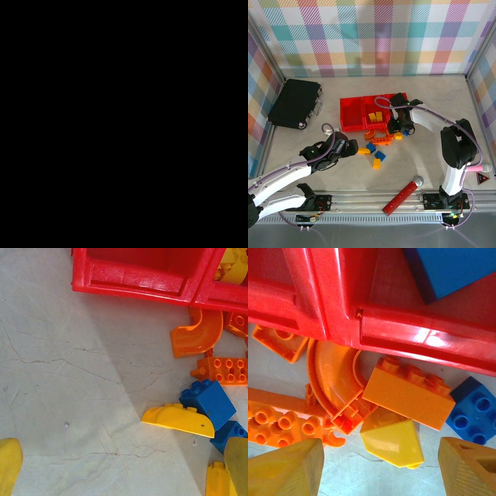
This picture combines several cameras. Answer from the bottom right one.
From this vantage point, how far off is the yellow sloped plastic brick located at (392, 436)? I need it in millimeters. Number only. 116
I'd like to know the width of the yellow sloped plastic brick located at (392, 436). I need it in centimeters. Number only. 3.8
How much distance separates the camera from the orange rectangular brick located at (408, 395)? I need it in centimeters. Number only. 11.0
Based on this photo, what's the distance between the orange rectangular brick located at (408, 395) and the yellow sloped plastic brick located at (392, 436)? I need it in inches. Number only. 1.0
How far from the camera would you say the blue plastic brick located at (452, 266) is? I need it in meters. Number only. 0.089
